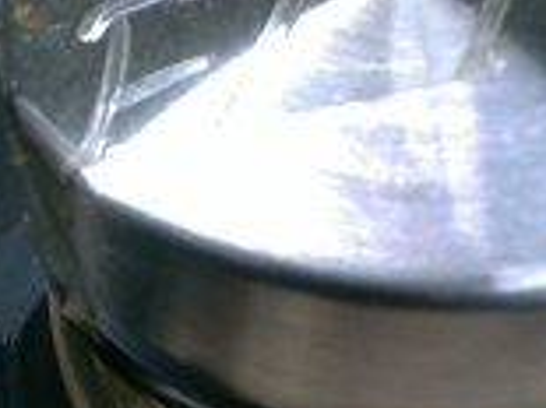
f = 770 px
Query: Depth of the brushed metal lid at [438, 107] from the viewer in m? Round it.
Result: 0.05 m
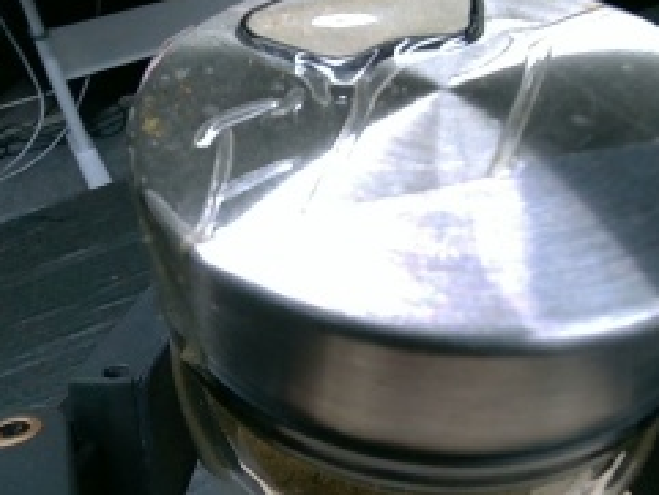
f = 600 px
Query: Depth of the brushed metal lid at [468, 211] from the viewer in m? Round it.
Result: 0.05 m
